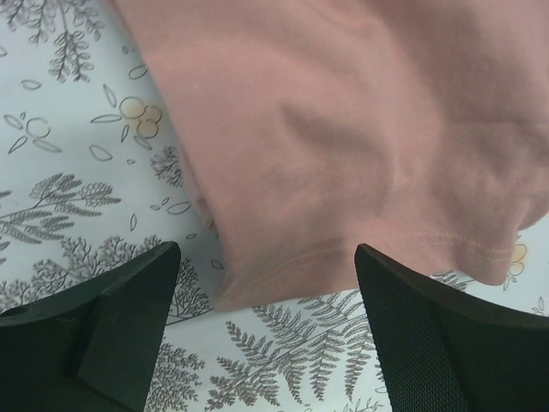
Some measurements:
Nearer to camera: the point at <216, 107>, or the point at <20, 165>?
point at <216, 107>
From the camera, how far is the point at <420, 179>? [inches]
6.1
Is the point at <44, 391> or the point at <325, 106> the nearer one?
point at <44, 391>
